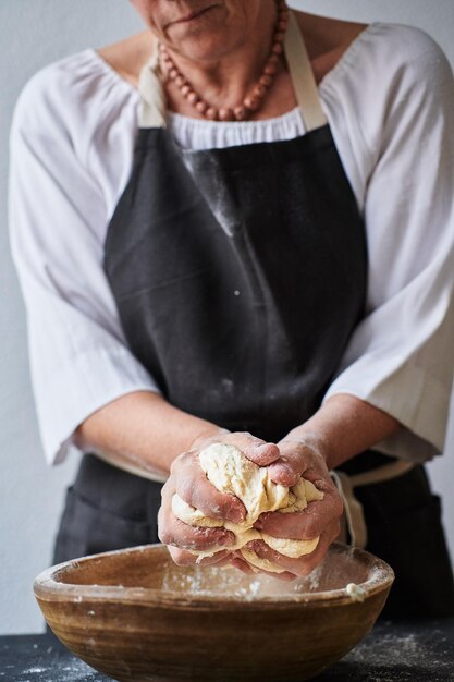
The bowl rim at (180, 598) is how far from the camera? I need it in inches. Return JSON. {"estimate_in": 51.1}
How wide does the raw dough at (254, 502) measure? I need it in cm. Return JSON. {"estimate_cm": 13.0}
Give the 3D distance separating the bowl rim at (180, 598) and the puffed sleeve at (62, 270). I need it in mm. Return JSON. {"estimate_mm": 561}
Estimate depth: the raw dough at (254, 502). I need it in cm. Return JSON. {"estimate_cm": 141.8}
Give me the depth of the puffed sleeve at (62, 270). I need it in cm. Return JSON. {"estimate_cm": 175.8}
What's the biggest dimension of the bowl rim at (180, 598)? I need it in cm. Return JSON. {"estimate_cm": 30.0}
